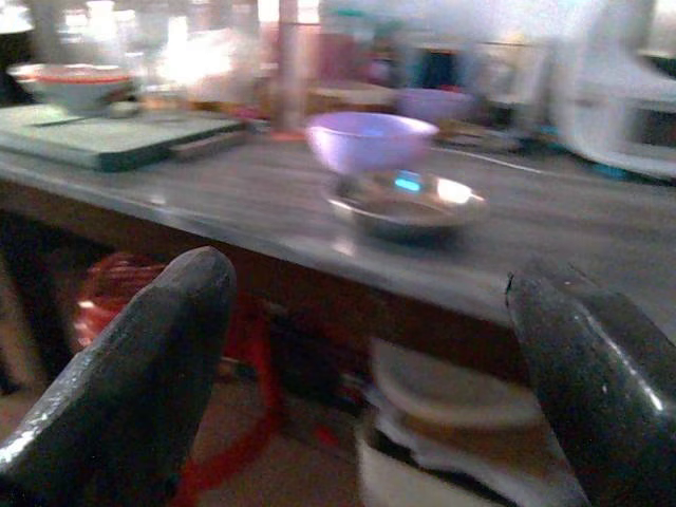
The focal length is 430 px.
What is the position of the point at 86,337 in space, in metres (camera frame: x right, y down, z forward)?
(-0.430, 0.150, 0.716)

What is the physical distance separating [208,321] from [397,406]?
2.419 ft

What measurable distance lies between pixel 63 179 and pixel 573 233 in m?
0.549

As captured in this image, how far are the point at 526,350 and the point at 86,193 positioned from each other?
1.619 feet

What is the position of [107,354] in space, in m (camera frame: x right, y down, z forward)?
(-0.034, 0.015, 0.061)

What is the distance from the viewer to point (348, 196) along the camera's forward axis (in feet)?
1.397

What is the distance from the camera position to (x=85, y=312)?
0.707 m

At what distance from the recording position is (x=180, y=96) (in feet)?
2.221

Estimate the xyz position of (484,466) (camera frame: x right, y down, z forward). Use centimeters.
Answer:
(22.6, 34.5, 67.4)

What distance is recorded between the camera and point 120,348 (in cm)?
6.2

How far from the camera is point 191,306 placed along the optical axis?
0.073 metres

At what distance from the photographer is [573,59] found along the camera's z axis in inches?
23.93

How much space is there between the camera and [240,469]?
0.928m

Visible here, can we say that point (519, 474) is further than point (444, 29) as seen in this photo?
No

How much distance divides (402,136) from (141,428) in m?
0.416

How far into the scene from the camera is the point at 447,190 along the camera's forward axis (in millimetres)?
417

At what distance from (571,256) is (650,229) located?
132mm

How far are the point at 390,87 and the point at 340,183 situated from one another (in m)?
0.569

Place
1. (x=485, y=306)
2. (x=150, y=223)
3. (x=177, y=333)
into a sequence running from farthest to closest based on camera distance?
(x=150, y=223), (x=485, y=306), (x=177, y=333)

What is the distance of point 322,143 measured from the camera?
1.532ft

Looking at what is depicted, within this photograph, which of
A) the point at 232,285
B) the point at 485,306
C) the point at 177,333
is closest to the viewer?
the point at 177,333

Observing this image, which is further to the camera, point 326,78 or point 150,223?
point 326,78

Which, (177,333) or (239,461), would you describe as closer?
(177,333)
